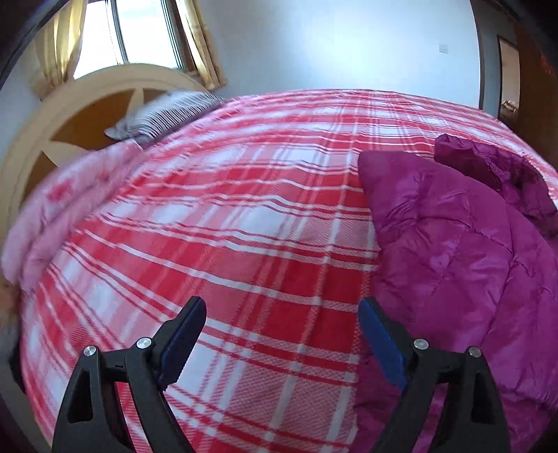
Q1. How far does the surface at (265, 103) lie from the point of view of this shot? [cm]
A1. Approximately 81 centimetres

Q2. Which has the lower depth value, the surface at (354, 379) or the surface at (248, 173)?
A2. The surface at (354, 379)

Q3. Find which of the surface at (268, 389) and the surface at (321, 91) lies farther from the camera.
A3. The surface at (321, 91)

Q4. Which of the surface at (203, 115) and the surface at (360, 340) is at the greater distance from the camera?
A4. The surface at (203, 115)

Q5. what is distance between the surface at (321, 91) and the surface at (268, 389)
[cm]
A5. Approximately 120 centimetres

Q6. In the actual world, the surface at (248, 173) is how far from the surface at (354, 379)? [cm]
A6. Approximately 32 centimetres

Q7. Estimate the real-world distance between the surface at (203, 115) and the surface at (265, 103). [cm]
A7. Approximately 34 centimetres

